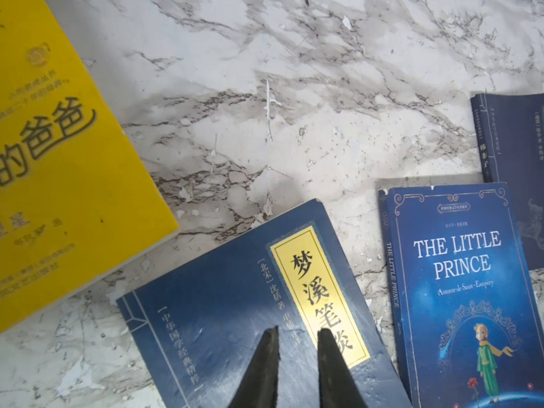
What's the approach-axis offset to the navy book at [278, 278] from the fingertips, in meters? Just the number.
0.044

What is the projected distance from the fingertips to the yellow label at [298, 254] along the approach direction, in meters? Just the number.
0.054

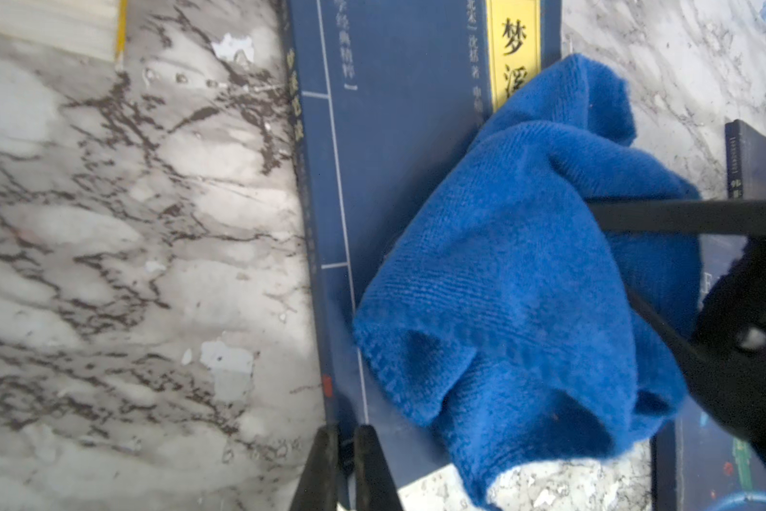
What's the approach-axis offset to the navy book at [413, 43] from the fingertips, in meters? Just the number.
0.077

What is the projected distance from the fingertips to the blue cloth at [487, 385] along the approach direction, in meters? Just the number.
0.016

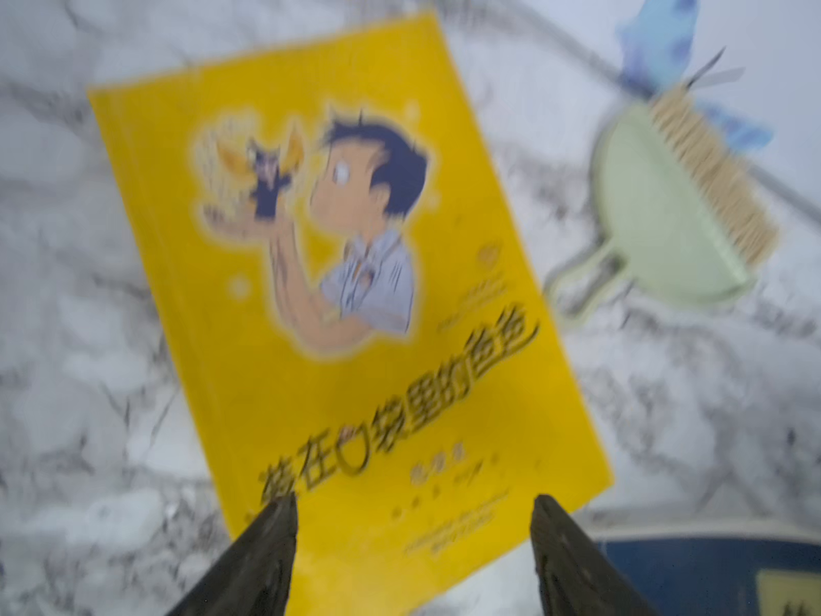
What's the approach-axis offset to the yellow cover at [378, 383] from the fingertips, in meters? Just the number.
0.050

